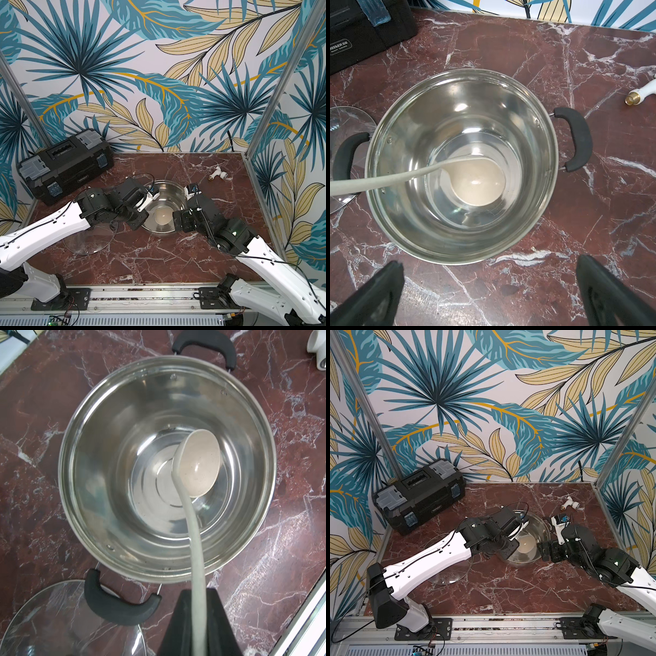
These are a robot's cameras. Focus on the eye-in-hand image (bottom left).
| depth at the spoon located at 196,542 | 11.1 centimeters |
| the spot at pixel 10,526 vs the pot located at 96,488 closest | the pot located at 96,488 |
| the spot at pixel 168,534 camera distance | 32.1 centimeters |
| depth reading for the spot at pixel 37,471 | 39.5 centimeters |
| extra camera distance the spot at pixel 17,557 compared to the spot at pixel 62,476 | 13.4 centimeters |
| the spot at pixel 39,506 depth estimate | 38.4 centimeters |
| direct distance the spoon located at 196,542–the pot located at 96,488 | 19.9 centimeters |
